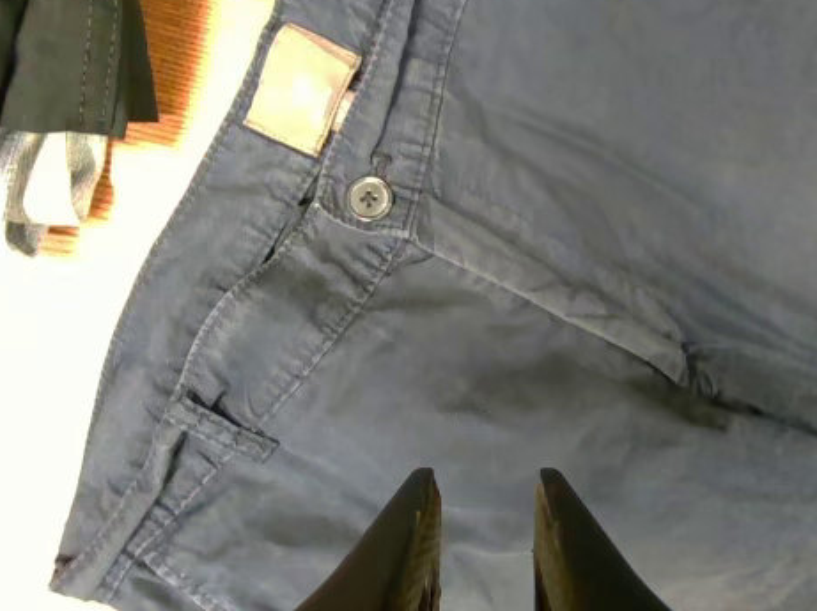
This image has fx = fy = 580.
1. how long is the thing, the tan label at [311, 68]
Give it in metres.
It measures roughly 0.042 metres.
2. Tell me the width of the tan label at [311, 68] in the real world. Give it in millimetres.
It measures about 30 millimetres.
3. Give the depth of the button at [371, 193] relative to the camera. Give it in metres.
0.228 metres.
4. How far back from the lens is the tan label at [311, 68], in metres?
0.218 metres.
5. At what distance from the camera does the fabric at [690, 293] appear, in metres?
I'd say 0.265 metres.
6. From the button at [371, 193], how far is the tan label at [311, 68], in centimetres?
It's about 5.2 centimetres.
